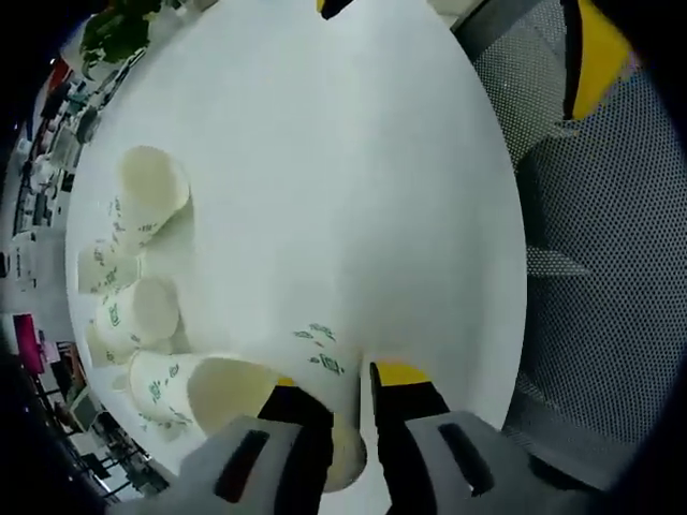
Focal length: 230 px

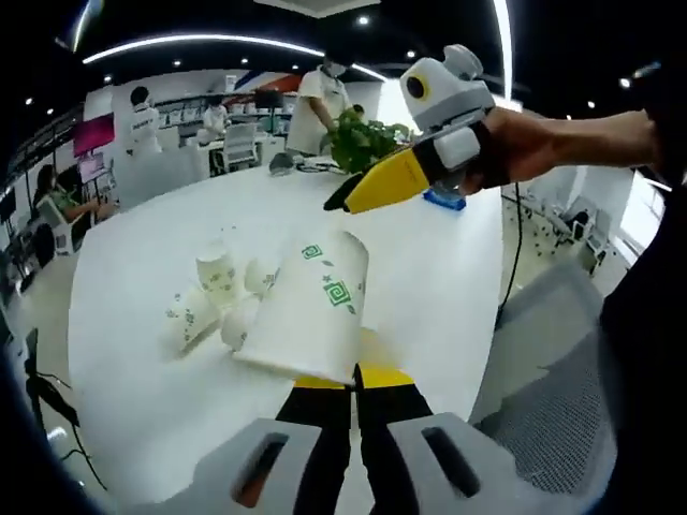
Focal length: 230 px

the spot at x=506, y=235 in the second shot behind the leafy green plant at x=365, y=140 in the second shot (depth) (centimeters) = 187.2
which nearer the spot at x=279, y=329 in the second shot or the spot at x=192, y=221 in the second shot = spot at x=279, y=329 in the second shot
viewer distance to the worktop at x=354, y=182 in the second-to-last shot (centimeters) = 13.8
